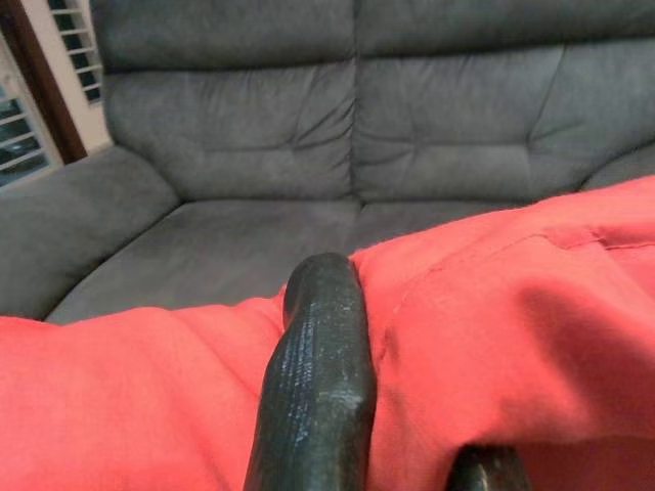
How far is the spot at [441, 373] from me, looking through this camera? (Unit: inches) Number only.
2.2
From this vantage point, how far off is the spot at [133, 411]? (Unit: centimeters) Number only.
7.6
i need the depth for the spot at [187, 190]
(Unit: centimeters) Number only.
105.2
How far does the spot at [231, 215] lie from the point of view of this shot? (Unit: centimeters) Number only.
93.5
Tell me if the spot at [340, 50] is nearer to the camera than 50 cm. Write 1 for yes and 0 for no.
0
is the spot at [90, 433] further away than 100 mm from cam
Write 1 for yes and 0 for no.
0
